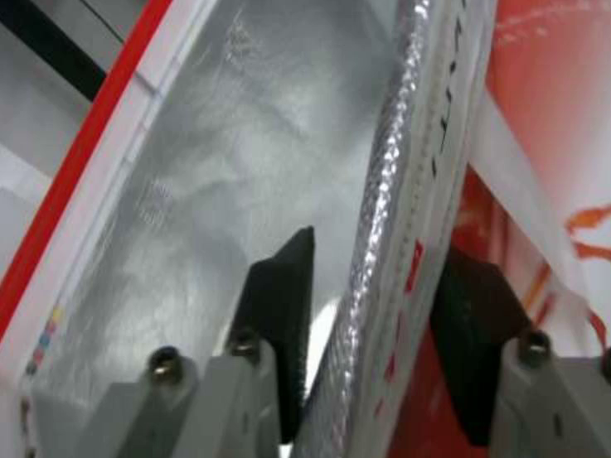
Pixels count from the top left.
Taking depth into account, the spot at pixel (28, 147) and the spot at pixel (1, 240) are 5.1 in apart.
The spot at pixel (1, 240) appears at a camera distance of 26.9 in.
From the viewpoint of this photo, the spot at pixel (28, 147) is 28.8 in away.
